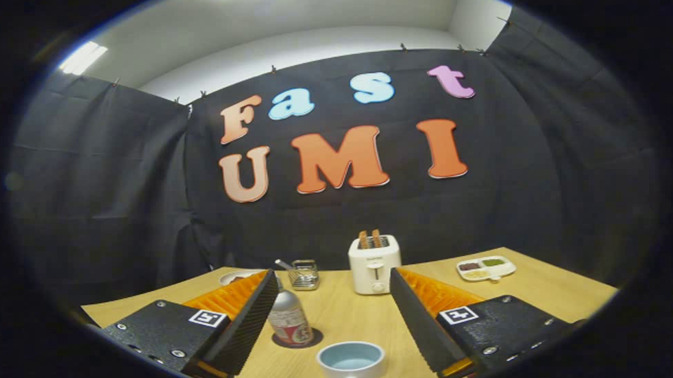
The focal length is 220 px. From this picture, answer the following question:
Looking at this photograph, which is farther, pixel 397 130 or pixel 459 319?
pixel 397 130

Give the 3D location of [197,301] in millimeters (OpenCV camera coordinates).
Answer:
(-71, 67, 86)

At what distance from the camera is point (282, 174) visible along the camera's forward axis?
36.61 inches

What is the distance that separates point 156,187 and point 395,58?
4.457 feet

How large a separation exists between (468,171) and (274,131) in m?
0.837

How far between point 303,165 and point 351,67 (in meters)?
0.566

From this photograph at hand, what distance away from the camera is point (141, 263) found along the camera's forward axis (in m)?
0.700

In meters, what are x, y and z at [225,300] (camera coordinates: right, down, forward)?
(-0.058, 0.068, 0.093)

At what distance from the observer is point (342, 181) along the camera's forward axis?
869mm

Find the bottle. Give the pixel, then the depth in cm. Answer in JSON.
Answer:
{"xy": [288, 317], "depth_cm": 29.4}

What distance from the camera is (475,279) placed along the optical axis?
458 mm

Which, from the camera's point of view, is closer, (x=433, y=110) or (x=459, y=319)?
(x=459, y=319)

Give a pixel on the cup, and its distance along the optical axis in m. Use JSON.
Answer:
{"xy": [351, 358], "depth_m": 0.246}

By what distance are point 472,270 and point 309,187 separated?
688mm

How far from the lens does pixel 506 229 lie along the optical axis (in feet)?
2.326

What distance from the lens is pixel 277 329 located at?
298 millimetres

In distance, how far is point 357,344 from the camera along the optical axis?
0.807 ft

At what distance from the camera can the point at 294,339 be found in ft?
1.000
